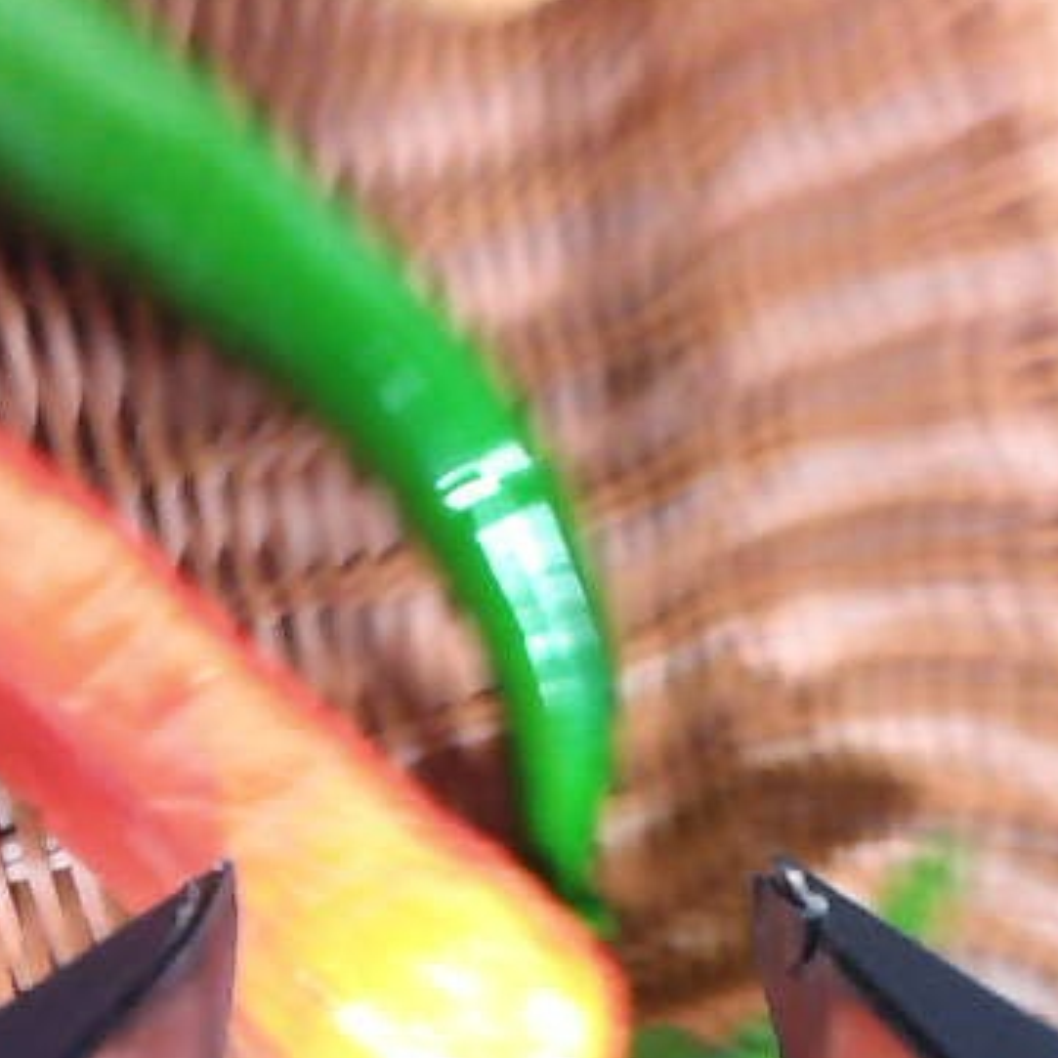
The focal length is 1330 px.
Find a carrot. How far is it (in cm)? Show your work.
Pixel: (98, 666)
Edge pixels: (24, 799), (203, 601)
Span in pixels = √((203 - 24)² + (799 - 601)²) = 267 px
Physical span ≈ 3.0 cm
Depth = focal length · physical span / span in pixels = 1330 · 3.0 / 267 = 14.9 cm
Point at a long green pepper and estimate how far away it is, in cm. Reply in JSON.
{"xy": [332, 341], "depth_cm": 15.5}
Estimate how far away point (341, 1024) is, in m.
0.144
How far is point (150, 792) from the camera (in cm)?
14.4
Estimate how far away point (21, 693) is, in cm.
14.4
